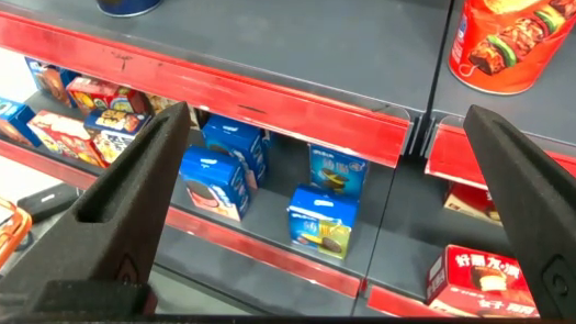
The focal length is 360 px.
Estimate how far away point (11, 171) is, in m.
1.28
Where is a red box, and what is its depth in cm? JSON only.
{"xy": [475, 281], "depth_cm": 47.2}
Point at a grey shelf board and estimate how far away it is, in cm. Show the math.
Position in the image: (304, 9)
Edge pixels: (33, 19), (444, 19)
Apparent size = 444 - 33 = 411 px
True size ≈ 40.4 cm
Distance from the camera = focal length × true size / apparent size = 360 × 40.4 / 411 = 35.4 cm
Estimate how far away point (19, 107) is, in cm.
72.3
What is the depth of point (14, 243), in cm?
106.6
